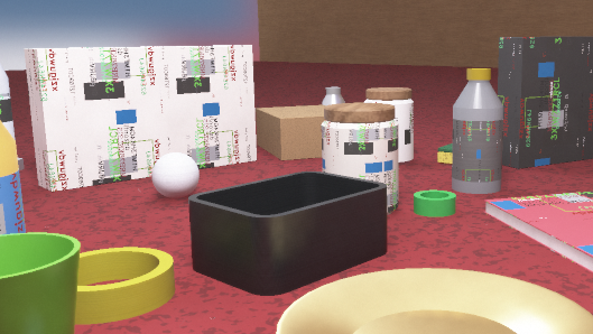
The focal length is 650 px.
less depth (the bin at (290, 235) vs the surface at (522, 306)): the surface at (522, 306)
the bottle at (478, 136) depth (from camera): 78.0 cm
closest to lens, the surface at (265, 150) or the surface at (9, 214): the surface at (9, 214)
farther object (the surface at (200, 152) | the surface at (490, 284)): the surface at (200, 152)
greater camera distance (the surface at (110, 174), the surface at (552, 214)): the surface at (110, 174)
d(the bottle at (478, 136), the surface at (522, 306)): 38.2 cm
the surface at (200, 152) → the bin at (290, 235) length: 52.6 cm
